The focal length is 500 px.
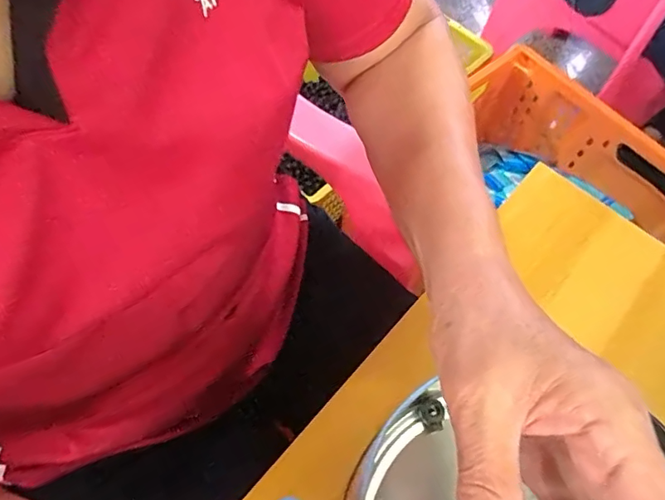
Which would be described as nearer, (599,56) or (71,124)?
(71,124)

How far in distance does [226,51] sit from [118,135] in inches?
2.63

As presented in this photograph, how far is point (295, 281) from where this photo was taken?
46.1 cm

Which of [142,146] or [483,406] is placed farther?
[142,146]

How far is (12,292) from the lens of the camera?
21.3 centimetres

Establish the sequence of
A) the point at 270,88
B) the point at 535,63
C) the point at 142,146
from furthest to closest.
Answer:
the point at 535,63 > the point at 270,88 > the point at 142,146

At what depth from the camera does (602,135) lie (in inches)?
31.60

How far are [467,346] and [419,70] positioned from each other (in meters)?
0.202

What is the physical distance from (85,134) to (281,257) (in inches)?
9.71

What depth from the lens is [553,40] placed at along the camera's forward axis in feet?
4.228

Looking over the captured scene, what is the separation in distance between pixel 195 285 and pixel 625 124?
731 millimetres

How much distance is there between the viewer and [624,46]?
30.70 inches

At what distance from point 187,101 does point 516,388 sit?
0.182m

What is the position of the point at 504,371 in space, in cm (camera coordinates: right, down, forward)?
(6.3, 4.5, 18.4)

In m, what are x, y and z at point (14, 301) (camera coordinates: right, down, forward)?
(-0.138, 0.022, 0.217)

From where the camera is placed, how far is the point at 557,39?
4.212 feet

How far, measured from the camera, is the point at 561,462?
0.198 meters

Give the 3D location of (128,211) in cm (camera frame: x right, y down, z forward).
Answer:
(-9.5, -1.8, 23.3)

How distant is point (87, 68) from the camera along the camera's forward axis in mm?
190

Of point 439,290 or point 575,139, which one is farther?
point 575,139

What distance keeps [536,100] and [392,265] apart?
52.6 cm

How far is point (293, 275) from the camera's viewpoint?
1.504ft

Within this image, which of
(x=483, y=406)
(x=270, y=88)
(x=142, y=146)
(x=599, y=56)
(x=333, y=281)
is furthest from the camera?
(x=599, y=56)
